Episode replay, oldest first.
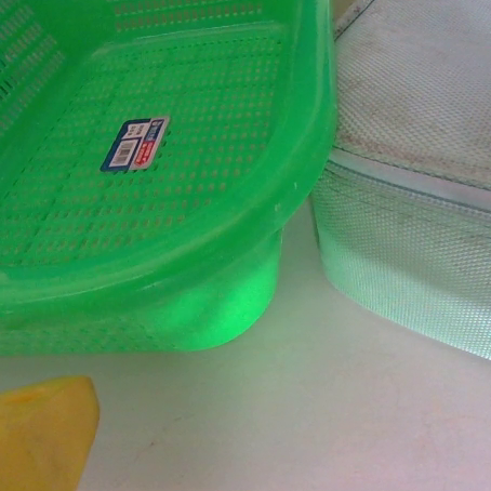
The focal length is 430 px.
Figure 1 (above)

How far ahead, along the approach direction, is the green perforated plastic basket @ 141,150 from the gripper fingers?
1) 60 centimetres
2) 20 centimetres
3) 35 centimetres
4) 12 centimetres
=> 2) 20 centimetres
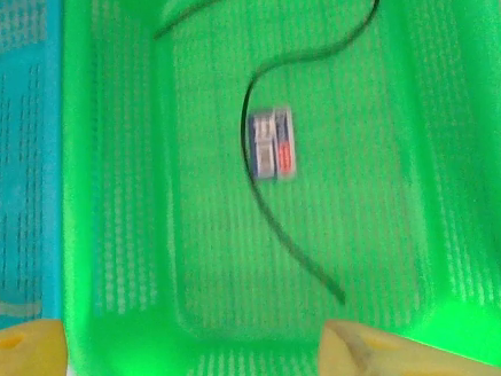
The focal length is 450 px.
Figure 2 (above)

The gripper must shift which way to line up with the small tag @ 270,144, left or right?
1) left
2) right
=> 2) right
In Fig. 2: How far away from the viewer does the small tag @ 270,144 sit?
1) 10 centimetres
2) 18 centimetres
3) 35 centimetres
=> 3) 35 centimetres
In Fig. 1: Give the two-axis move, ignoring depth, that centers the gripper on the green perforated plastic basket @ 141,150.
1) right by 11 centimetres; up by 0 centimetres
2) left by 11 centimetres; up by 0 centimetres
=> 2) left by 11 centimetres; up by 0 centimetres
